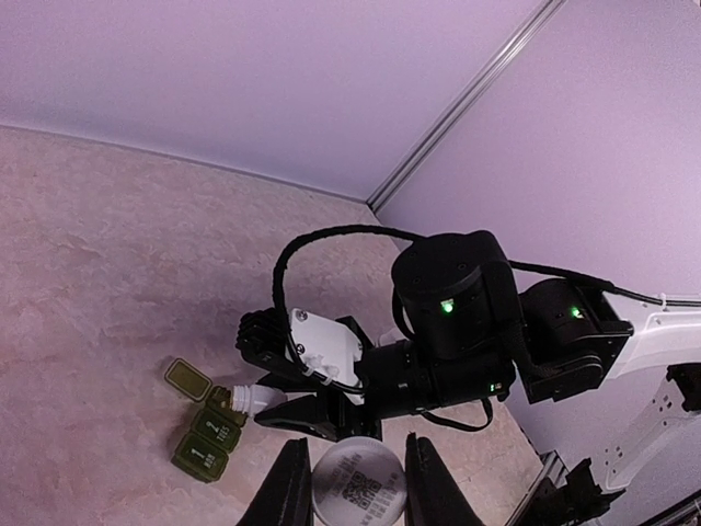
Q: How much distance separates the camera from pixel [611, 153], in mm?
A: 633
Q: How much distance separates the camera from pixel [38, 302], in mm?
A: 272
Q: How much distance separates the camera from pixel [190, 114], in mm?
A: 557
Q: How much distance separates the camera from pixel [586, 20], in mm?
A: 644
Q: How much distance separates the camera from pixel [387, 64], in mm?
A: 671
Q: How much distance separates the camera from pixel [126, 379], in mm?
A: 291
